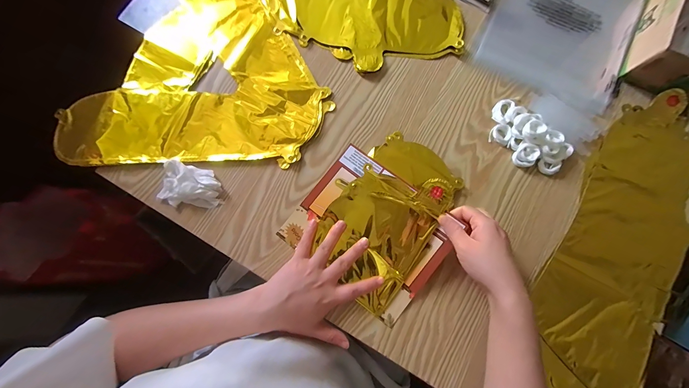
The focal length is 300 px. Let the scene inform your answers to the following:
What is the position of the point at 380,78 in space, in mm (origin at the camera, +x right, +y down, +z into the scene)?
(54, -174, 458)

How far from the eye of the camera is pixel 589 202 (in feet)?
1.405

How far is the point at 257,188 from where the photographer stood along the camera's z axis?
0.425 m

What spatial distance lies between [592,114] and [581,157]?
74 mm

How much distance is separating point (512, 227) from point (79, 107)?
65.1 centimetres

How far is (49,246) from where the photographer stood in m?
0.795

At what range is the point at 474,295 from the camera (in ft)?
1.316

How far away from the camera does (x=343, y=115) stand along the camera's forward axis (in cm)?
44.6

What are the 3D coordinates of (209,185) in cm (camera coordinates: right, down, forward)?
(-18.1, -1.2, 40.8)

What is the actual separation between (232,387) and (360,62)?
0.426 m

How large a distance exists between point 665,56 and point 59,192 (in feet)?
4.283

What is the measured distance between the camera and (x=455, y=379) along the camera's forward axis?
382 millimetres

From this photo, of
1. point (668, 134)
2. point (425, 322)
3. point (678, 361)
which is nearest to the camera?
point (425, 322)

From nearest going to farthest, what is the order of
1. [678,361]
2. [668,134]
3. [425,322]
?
[425,322] < [668,134] < [678,361]

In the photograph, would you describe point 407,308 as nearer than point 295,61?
Yes

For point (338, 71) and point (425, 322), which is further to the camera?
point (338, 71)

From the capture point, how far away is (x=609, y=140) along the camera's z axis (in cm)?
44.4

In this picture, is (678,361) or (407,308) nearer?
(407,308)

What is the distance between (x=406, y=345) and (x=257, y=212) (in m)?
0.262

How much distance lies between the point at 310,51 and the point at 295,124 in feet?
0.407

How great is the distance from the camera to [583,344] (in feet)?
1.278

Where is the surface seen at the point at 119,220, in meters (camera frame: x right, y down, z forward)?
(-0.632, 0.073, 0.852)

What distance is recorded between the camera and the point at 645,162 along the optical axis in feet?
1.425
